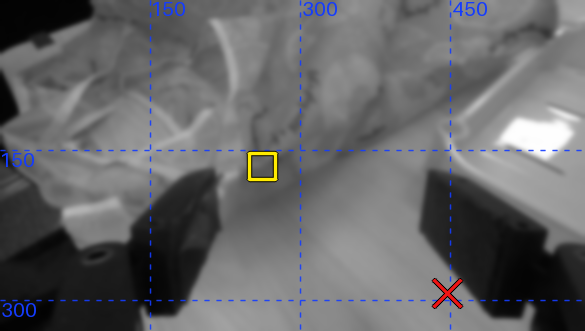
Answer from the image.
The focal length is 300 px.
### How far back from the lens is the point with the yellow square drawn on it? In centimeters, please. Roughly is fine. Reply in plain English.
From the lens, the point with the yellow square drawn on it is about 17 centimeters away.

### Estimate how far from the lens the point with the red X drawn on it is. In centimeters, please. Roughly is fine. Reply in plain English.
Seen from the camera, the point with the red X drawn on it lies at a depth of 15 centimeters.

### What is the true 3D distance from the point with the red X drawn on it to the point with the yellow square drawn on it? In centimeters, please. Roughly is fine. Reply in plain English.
Measured in 3D, the distance from the point with the red X drawn on it to the point with the yellow square drawn on it is 12 centimeters.

